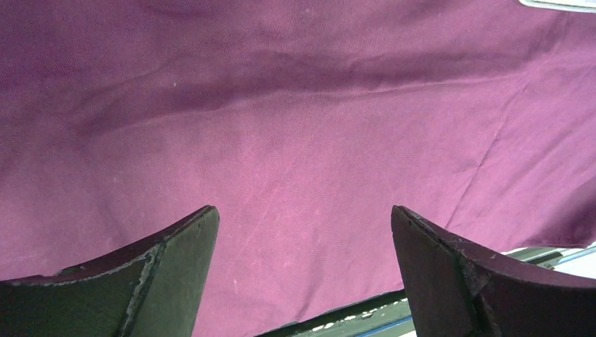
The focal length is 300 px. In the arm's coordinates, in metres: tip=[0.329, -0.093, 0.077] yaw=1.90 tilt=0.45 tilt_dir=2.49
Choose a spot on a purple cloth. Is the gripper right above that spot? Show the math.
Purple cloth: pixel (301, 112)
Going straight down, the gripper lands at: (269, 150)
Error right in the picture ≈ 0.021 m
Error up in the picture ≈ 0.024 m
Picture right, in the arm's axes = (cos(yaw), sin(yaw)) = (cos(1.90), sin(1.90)) = (-0.323, 0.946)
Picture up, in the arm's axes = (-sin(yaw), cos(yaw)) = (-0.946, -0.323)
Move = error right · picture right + error up · picture up = 0.021 · (-0.323, 0.946) + 0.024 · (-0.946, -0.323) = (-0.029, 0.012) m
Target = tip + move = (0.329, -0.093) + (-0.029, 0.012) = (0.300, -0.081) m
Length of the move = √((-0.029)² + 0.012²) = 0.031 m
Lined up (within 0.02 m)? 0.031 ≥ 0.02, so no
